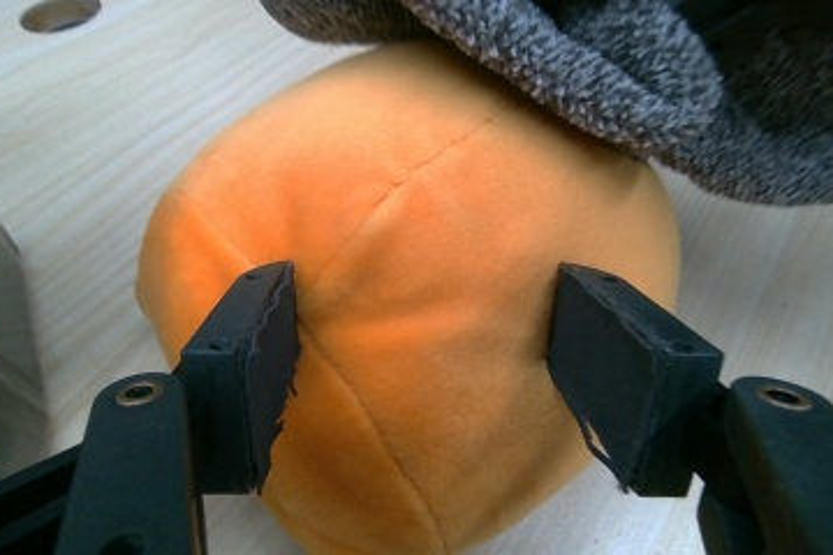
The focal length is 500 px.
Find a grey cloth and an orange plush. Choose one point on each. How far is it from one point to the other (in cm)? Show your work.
Grey cloth: pixel (755, 121), depth ~ 12.7 cm
Orange plush: pixel (396, 179), depth ~ 9.1 cm
Offset in the image plane ~ 9.5 cm
Depth offset = 12.7 - 9.1 = 3.6 cm
Straight-line distance = sqrt(offset in the image plane**2 + depth offset**2) = sqrt(9.5**2 + 3.6**2) = 10.2 cm
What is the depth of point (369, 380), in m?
0.09
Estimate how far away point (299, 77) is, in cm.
27.0
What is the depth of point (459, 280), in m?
0.10
